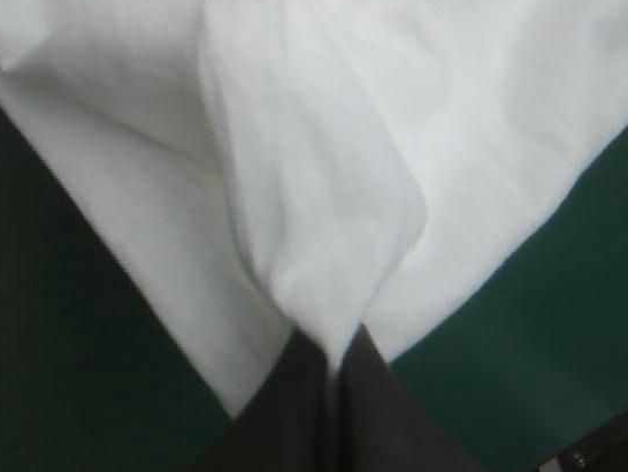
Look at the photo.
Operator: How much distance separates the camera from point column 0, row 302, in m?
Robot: 0.180
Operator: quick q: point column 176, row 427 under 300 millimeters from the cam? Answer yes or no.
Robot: yes
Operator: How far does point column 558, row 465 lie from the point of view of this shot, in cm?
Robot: 37.2
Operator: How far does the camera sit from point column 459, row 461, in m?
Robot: 0.071
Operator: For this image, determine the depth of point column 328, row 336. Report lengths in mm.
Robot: 108
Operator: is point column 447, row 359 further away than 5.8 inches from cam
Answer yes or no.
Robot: yes
